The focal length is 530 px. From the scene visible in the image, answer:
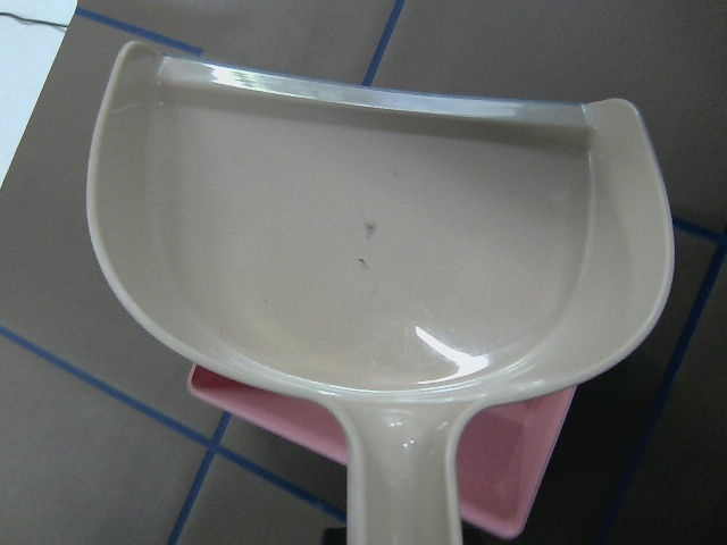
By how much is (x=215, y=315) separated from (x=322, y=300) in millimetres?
43

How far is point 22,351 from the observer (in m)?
0.654

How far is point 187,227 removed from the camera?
0.727 ft

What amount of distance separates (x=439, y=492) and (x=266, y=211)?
0.138 meters

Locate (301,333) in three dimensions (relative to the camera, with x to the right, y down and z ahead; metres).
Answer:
(-0.025, 0.023, 0.210)

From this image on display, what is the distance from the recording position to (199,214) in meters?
0.225

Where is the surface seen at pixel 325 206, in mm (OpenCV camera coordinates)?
(-17, -30, 231)

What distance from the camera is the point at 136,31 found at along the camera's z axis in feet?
2.156

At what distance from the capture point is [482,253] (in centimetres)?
22.9

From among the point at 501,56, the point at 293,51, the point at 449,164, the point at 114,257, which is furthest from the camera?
the point at 293,51

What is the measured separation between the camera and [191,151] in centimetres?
23.3

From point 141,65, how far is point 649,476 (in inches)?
21.39

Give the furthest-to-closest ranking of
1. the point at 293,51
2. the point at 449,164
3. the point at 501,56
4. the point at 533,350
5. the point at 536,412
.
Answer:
1. the point at 293,51
2. the point at 501,56
3. the point at 536,412
4. the point at 449,164
5. the point at 533,350

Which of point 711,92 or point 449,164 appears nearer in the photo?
point 449,164

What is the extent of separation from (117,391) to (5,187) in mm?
306

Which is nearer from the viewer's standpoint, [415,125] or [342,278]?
[342,278]

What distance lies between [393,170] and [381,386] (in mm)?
97

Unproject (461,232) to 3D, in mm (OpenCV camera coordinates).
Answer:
(43, -19, 232)

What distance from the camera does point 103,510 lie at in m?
0.617

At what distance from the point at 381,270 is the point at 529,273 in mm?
64

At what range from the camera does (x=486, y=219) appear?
235mm

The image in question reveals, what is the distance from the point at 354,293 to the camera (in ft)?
0.716
